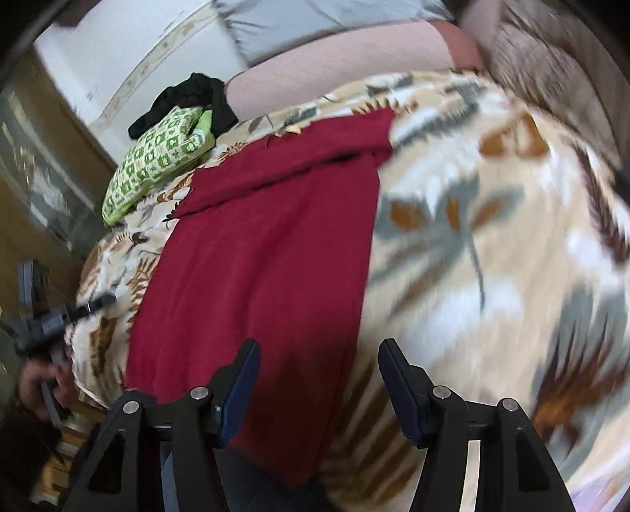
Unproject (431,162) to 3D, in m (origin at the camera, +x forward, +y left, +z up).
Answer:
(0.241, -0.129, 0.108)

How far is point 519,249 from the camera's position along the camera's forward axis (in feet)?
0.454

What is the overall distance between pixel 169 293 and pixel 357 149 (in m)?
0.294

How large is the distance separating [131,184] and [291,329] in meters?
0.754

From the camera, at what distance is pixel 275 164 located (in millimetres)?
360

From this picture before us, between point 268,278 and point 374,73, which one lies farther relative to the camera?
point 374,73

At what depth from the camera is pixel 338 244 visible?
0.207m

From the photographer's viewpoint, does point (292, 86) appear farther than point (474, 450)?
Yes

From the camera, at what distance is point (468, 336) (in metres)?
0.124

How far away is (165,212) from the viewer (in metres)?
0.498

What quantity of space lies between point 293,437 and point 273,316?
0.092 metres

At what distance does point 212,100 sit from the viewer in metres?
0.613

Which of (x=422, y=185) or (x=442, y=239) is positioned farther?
(x=422, y=185)

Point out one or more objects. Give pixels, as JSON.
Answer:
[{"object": "grey pillow", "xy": [313, 22]}]

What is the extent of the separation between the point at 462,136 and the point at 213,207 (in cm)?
37.5

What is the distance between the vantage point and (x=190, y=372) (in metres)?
0.184

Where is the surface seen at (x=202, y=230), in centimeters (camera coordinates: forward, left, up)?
(32.8, 16.1, 3.9)

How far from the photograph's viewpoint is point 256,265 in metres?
0.226
